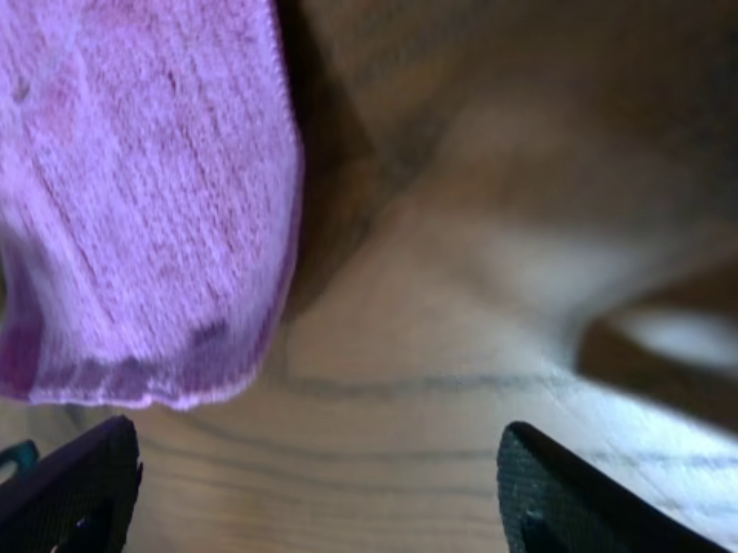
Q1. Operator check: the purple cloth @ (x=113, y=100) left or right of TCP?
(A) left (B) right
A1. (A) left

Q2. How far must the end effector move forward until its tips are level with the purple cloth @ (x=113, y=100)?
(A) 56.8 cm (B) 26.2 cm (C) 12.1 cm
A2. (C) 12.1 cm

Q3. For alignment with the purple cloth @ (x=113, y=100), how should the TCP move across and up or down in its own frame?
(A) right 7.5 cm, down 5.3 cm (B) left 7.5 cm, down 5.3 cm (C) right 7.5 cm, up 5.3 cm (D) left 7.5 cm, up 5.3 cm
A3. (D) left 7.5 cm, up 5.3 cm

